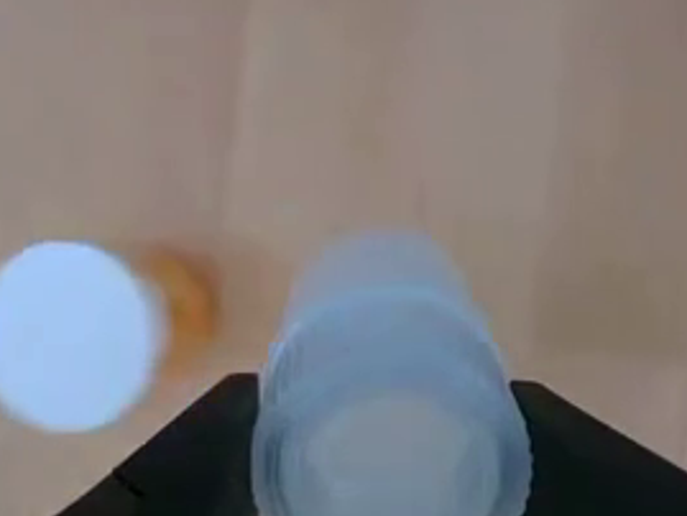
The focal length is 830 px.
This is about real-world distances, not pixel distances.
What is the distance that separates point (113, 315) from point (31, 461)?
0.102 meters

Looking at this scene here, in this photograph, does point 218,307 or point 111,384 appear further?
point 218,307

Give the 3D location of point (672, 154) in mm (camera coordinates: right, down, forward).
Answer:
(93, -29, 238)

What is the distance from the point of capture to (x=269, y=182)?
0.252 metres

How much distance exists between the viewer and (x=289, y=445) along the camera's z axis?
89mm

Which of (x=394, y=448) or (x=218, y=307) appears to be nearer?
(x=394, y=448)

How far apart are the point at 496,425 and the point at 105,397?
126 millimetres

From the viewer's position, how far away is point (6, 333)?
19.3cm

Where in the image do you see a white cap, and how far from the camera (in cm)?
[75, 330], 19.1 cm

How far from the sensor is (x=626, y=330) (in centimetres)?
24.0

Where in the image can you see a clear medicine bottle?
(392, 417)

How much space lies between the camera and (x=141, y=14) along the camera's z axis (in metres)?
0.256

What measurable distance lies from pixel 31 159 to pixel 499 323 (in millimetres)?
155

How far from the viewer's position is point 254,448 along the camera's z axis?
87 mm

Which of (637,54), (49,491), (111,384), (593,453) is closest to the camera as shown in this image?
(593,453)

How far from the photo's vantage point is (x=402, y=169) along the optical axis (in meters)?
0.247

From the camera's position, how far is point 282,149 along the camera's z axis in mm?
252

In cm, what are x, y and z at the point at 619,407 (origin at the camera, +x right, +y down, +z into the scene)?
(8.0, 4.3, 24.1)
